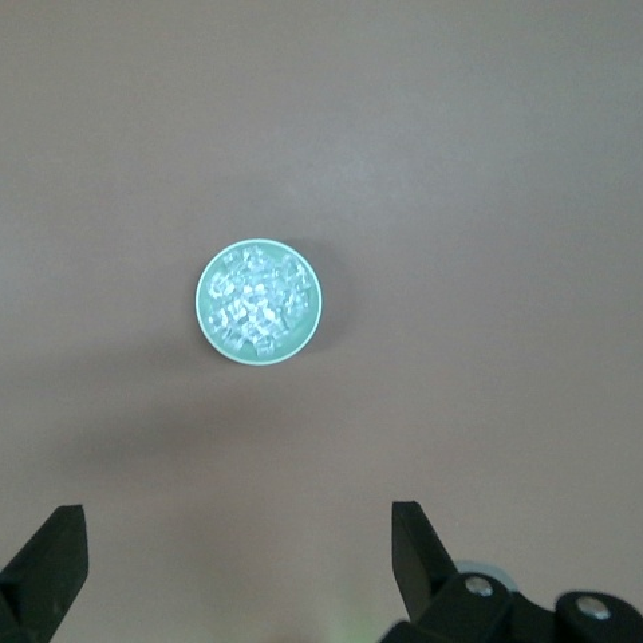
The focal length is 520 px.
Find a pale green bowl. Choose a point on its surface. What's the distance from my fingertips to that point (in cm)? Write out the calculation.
Where the fingertips would meet: at (239, 512), depth ≈ 16.4 cm
Pale green bowl: at (299, 335), depth ≈ 55.7 cm
Forward = object depth - fingertip depth = 55.7 - 16.4 = 39.3 cm
Right of the fingertips ≈ 3.8 cm
Down from the fingertips ≈ -4.7 cm
Distance = √(forward² + right² + down²) = √(39.3² + 3.8² + (-4.7)²) = 39.8 cm
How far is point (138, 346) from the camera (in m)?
0.61
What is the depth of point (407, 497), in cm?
63.6
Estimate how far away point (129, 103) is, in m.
0.57
